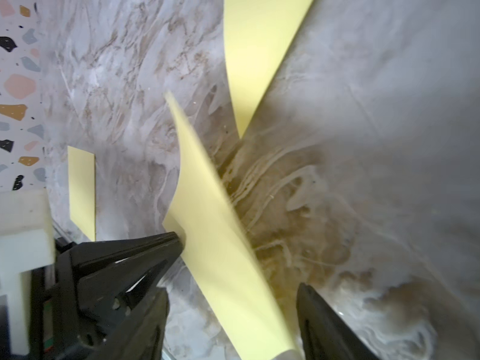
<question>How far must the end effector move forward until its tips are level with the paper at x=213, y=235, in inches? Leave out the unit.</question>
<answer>2.7</answer>
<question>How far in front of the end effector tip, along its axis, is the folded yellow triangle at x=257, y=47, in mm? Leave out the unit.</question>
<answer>80</answer>
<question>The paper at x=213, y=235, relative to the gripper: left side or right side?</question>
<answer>left</answer>
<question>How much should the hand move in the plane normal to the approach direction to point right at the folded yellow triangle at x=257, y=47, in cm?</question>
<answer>1.3 right, 10.0 up</answer>
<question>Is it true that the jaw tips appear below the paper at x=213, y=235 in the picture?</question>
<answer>yes</answer>
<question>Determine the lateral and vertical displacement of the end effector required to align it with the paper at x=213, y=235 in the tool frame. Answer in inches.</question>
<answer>0.7 left, 1.0 down</answer>
